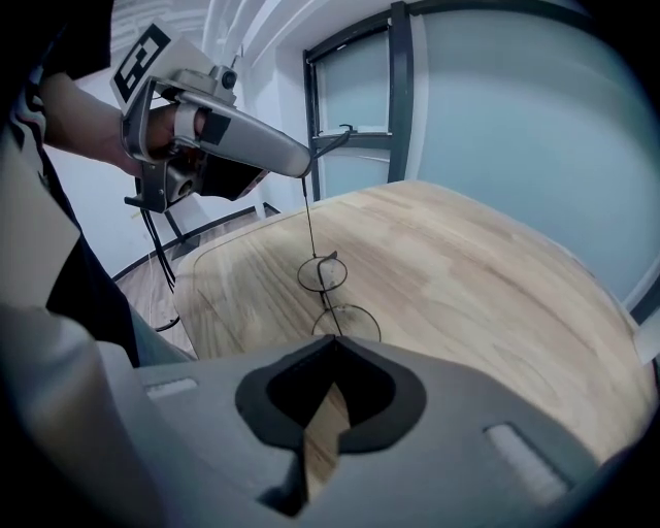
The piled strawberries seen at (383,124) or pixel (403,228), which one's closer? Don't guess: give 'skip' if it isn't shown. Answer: skip
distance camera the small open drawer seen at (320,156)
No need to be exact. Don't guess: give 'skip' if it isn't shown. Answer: skip
